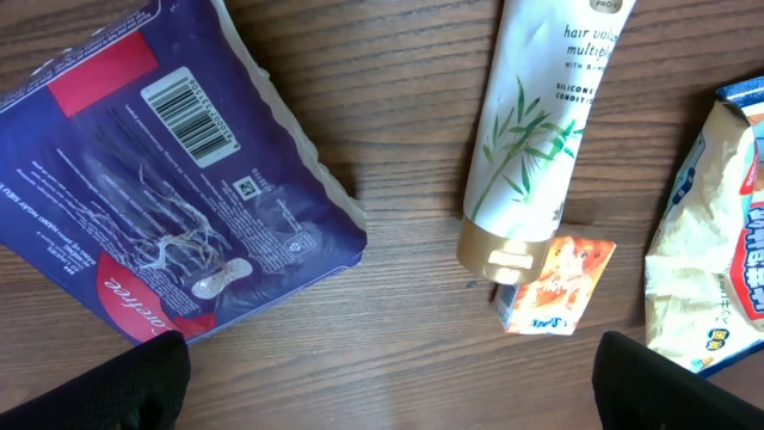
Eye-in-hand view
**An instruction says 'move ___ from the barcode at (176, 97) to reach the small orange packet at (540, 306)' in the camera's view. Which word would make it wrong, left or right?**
left

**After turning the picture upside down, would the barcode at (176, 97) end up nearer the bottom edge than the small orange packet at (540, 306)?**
yes

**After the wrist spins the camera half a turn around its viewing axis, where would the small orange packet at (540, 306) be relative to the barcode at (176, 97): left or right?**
left

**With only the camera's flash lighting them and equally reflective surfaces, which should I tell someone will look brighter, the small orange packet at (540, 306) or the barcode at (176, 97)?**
the barcode

